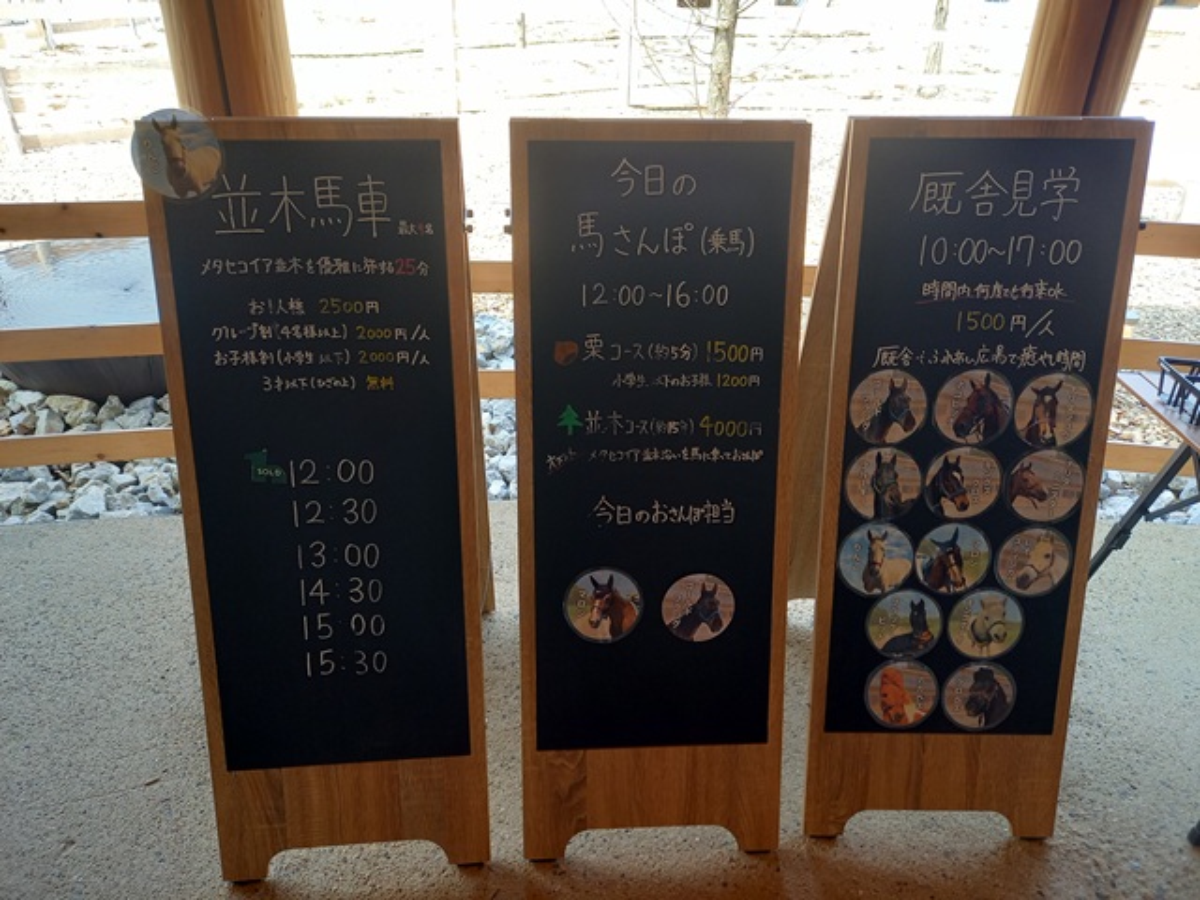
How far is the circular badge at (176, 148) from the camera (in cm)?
125.5
